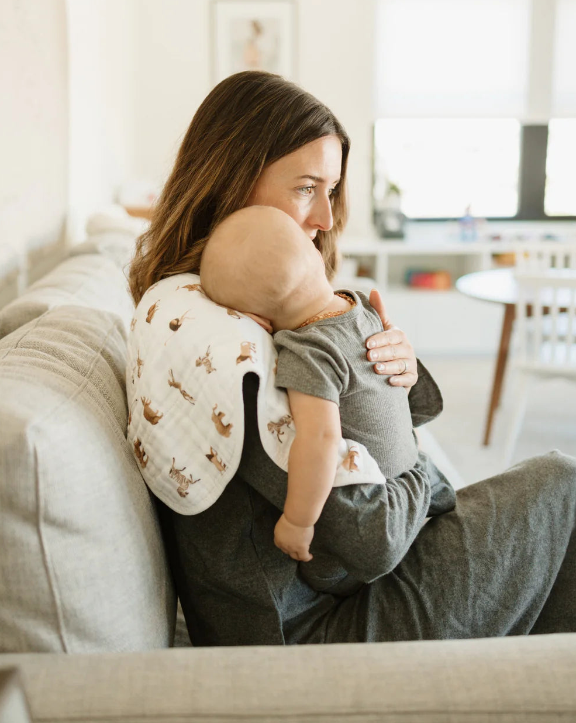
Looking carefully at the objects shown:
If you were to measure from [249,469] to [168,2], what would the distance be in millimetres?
4472

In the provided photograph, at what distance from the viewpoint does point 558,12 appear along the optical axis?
4.71 m

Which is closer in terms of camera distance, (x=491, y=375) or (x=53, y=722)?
(x=53, y=722)

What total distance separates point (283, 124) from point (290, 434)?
0.49m

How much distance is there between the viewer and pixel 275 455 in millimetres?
922

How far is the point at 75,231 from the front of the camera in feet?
9.20

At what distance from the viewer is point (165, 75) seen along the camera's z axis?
476 cm

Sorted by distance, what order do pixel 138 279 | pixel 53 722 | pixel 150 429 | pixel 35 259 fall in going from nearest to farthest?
1. pixel 53 722
2. pixel 150 429
3. pixel 138 279
4. pixel 35 259

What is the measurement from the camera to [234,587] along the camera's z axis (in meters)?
1.00

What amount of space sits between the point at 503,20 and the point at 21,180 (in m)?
3.87

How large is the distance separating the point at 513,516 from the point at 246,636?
0.42m

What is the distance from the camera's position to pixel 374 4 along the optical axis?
15.3 ft

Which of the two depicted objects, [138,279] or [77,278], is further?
[77,278]

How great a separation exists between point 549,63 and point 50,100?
3.60 metres

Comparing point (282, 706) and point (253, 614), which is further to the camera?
point (253, 614)

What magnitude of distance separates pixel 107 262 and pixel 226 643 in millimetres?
1239

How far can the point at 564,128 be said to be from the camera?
499 centimetres

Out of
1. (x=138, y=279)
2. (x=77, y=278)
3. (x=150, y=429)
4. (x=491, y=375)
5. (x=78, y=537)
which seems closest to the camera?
(x=78, y=537)

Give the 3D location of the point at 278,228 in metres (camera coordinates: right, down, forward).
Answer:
(-0.01, -0.18, 1.00)

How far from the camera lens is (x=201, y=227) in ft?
3.87

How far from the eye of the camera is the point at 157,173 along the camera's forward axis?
4869mm

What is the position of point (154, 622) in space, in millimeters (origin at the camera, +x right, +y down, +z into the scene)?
(-159, 311, 901)

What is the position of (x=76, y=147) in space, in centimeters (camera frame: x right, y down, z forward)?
(-79, -80, 284)
